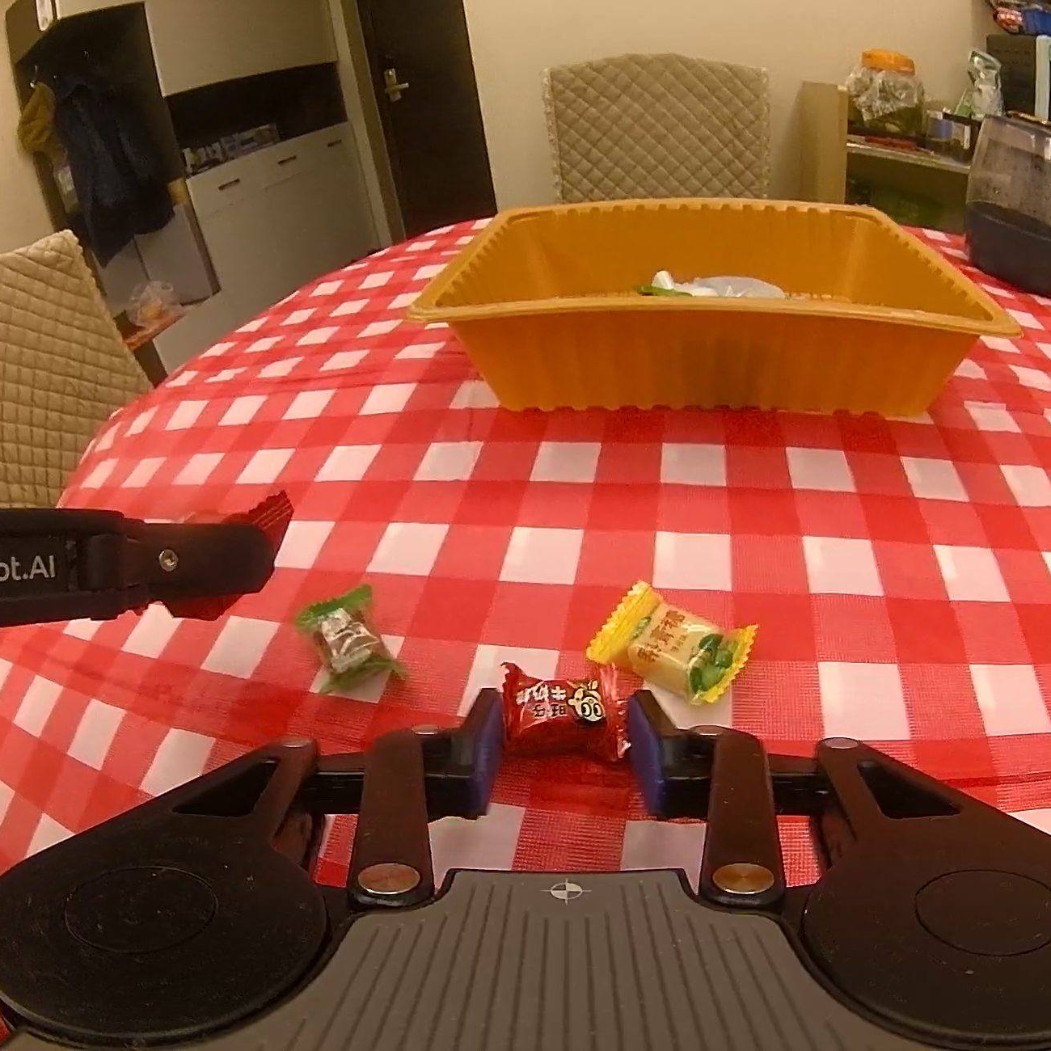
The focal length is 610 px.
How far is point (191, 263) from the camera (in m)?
1.745
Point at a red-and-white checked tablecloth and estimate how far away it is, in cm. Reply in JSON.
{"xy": [728, 502], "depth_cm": 23.4}
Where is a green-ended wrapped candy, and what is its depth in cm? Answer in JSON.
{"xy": [348, 638], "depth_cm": 18.8}
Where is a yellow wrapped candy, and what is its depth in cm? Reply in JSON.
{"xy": [676, 651], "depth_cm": 17.5}
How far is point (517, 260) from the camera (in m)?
0.365
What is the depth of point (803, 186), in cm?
108.1
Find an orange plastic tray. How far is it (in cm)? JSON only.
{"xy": [695, 356], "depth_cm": 24.8}
